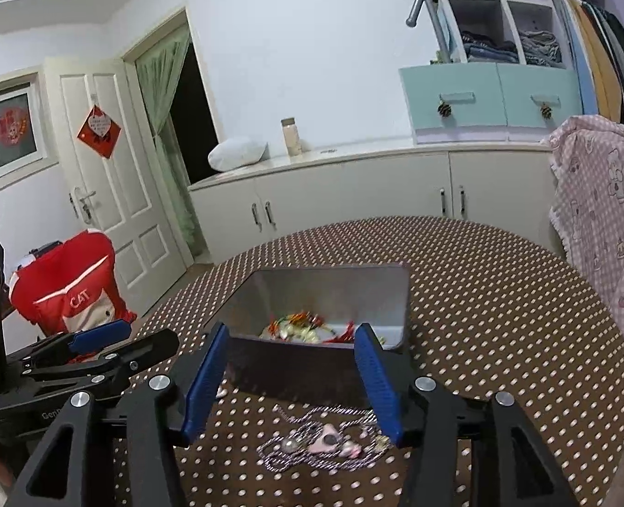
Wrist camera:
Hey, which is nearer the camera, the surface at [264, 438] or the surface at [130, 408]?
surface at [130, 408]
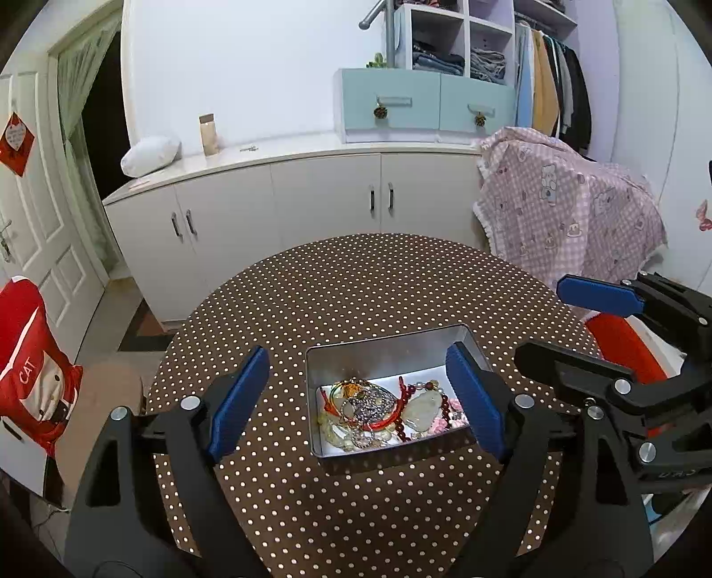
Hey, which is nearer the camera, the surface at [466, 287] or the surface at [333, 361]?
surface at [333, 361]
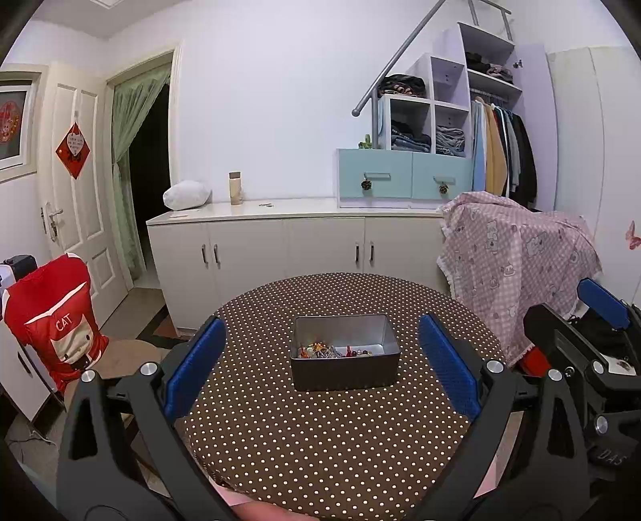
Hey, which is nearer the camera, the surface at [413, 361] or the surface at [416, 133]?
surface at [413, 361]
